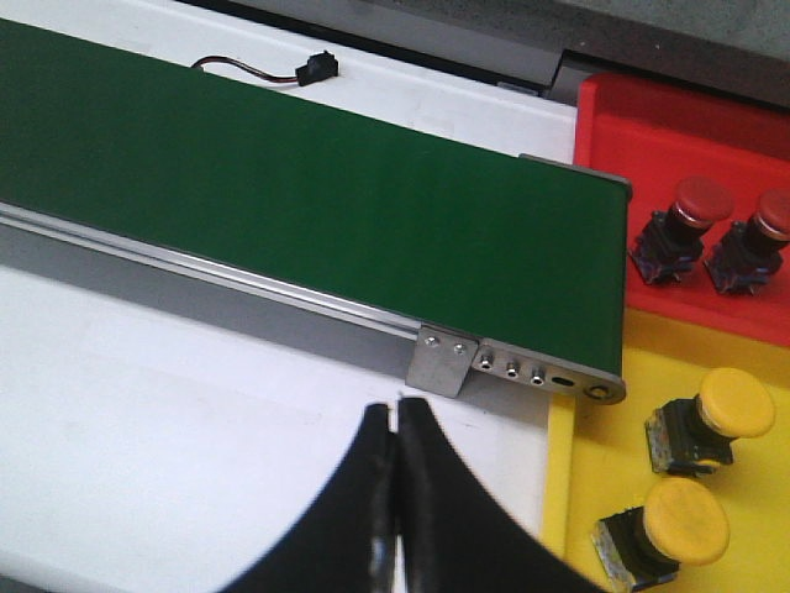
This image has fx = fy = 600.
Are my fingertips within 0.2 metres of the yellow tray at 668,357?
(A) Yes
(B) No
(B)
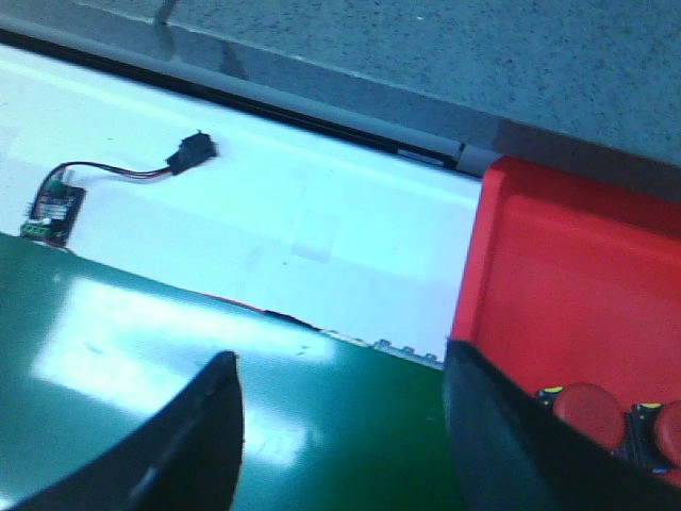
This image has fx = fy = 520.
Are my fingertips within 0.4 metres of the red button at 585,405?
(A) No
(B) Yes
(B)
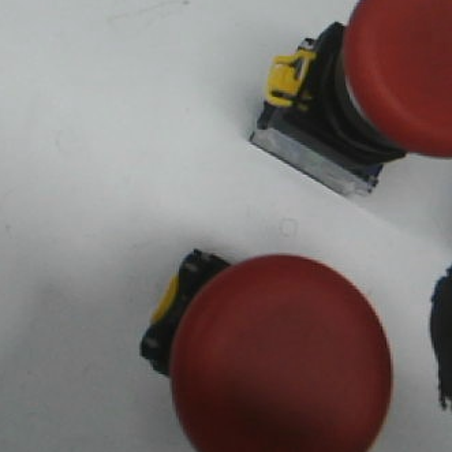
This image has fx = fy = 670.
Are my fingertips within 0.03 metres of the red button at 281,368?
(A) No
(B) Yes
(B)
